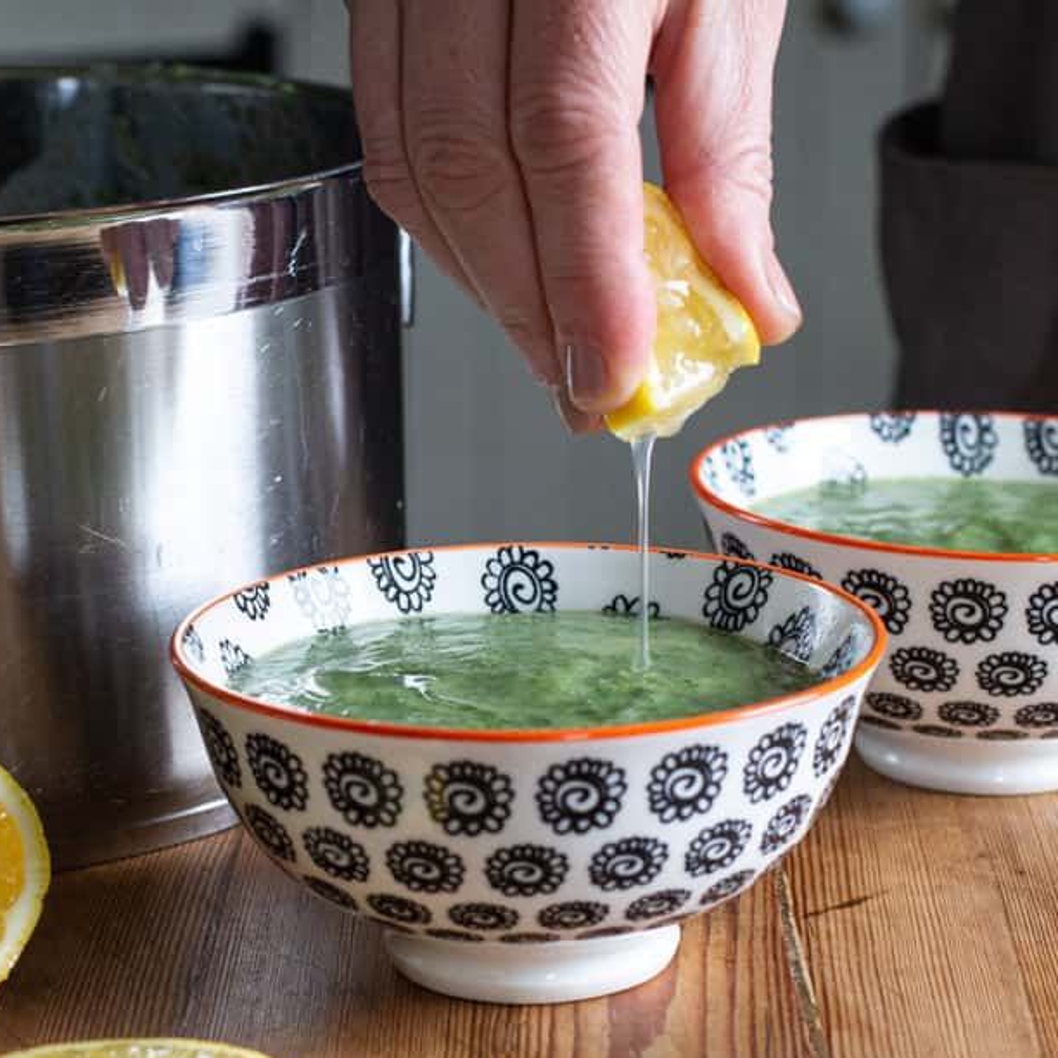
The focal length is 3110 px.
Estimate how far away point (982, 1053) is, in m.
0.599
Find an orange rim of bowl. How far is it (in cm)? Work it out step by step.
Pixel: (526, 733)
Endpoints: (173, 661), (884, 650)
Apparent size = √((884 - 173)² + (661 - 650)²) = 711 px
Physical size ≈ 13.4 cm
Distance from the camera = focal length · physical size / apparent size = 3110 · 13.4 / 711 = 58.6 cm
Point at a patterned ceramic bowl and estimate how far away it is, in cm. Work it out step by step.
Pixel: (531, 799)
Endpoints: (220, 773), (842, 758)
Apparent size = √((842 - 220)² + (773 - 758)²) = 622 px
Physical size ≈ 11.8 cm
Distance from the camera = focal length · physical size / apparent size = 3110 · 11.8 / 622 = 59.0 cm
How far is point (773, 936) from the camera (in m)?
0.649
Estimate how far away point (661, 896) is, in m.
0.593
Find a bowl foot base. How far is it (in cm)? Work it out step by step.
Pixel: (533, 967)
Endpoints: (398, 970), (668, 963)
Apparent size = √((668 - 398)² + (970 - 963)²) = 270 px
Physical size ≈ 5.4 cm
Distance from the camera = focal length · physical size / apparent size = 3110 · 5.4 / 270 = 62.2 cm
